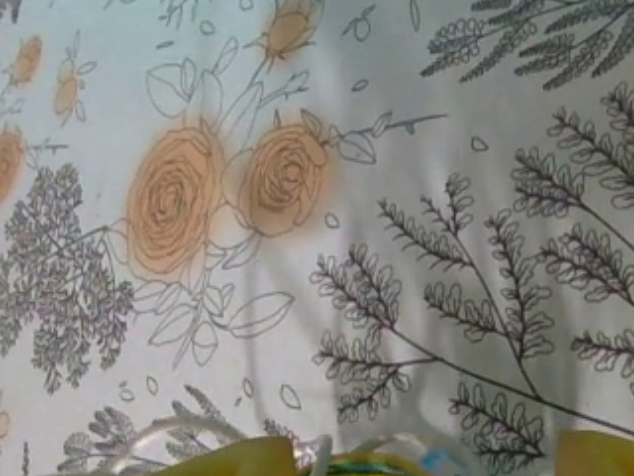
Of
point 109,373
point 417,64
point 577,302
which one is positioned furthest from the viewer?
point 109,373

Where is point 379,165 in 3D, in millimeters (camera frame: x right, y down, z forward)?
(13, -15, 158)

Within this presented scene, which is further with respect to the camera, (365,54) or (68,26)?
(68,26)

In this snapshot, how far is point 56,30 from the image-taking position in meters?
0.276

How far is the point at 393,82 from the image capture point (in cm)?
15.9

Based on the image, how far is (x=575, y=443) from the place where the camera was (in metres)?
0.086

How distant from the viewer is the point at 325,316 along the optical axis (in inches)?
6.30

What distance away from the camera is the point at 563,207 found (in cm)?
12.7

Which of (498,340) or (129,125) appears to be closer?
(498,340)

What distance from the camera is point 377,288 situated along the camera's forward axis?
0.152m

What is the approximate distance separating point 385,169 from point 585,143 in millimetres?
44

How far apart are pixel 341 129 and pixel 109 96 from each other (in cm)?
10.1

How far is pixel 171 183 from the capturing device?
208mm

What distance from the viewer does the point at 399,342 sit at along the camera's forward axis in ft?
0.479

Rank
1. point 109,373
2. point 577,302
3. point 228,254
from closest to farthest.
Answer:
1. point 577,302
2. point 228,254
3. point 109,373

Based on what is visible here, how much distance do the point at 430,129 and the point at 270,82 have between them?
0.174 feet

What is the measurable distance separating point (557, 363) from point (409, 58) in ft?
0.230

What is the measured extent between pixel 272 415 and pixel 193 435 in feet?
0.084

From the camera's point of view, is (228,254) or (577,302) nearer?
(577,302)

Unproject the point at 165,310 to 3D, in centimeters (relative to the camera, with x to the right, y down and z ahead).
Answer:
(-3.7, 1.7, 19.8)

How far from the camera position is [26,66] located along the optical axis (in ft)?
0.939

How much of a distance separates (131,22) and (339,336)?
5.31 inches

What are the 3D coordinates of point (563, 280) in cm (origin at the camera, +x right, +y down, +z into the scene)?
(4.0, 0.7, 12.4)
